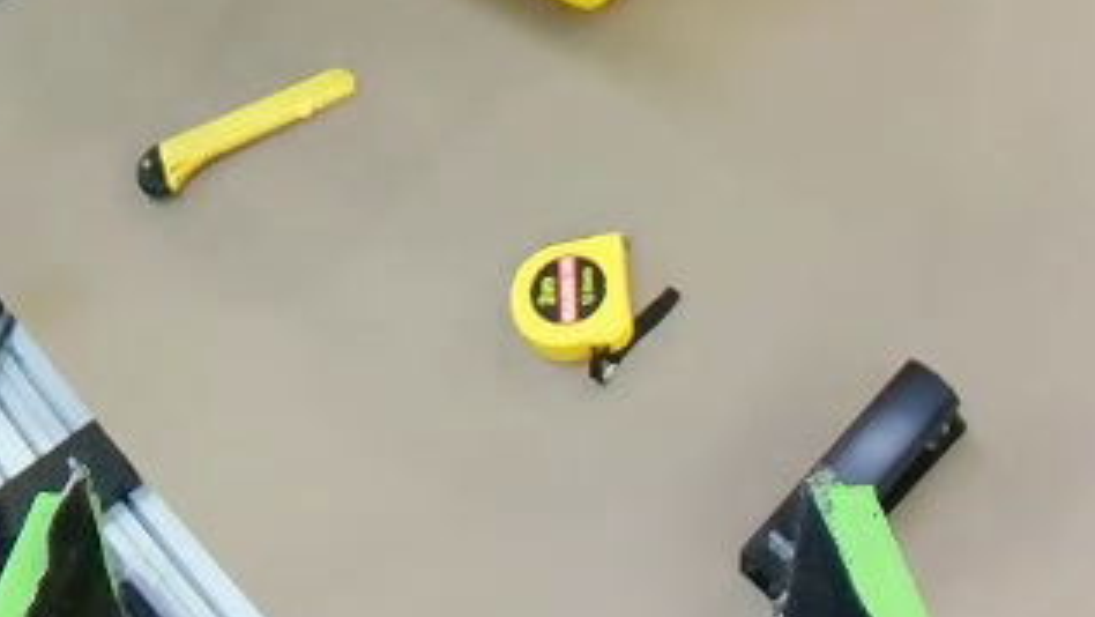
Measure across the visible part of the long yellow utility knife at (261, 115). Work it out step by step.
Physical span ≈ 14.3 cm
Endpoints: (139, 184), (345, 69)
Span in pixels = √((345 - 139)² + (184 - 69)²) = 236 px
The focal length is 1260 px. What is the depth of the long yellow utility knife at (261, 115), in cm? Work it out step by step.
Depth = focal length · physical span / span in pixels = 1260 · 14.3 / 236 = 76.3 cm
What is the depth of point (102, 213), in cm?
76.1
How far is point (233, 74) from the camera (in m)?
0.796
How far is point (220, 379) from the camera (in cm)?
66.6
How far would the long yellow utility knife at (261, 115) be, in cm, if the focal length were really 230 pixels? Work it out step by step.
Depth = focal length · physical span / span in pixels = 230 · 14.3 / 236 = 13.9 cm
